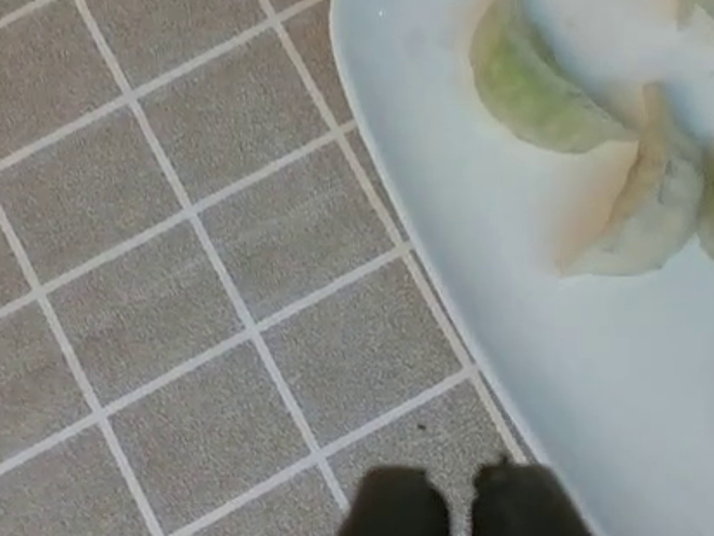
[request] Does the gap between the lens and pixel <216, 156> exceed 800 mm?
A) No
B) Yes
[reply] A)
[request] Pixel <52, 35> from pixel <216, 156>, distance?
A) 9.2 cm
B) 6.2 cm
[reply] B)
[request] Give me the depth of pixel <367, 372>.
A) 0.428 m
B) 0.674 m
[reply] A)
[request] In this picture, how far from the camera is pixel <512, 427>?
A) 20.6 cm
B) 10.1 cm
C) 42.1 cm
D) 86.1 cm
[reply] C)
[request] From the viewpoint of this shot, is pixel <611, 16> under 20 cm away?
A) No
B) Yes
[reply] A)
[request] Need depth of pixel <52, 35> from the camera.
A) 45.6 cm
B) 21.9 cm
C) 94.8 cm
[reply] A)
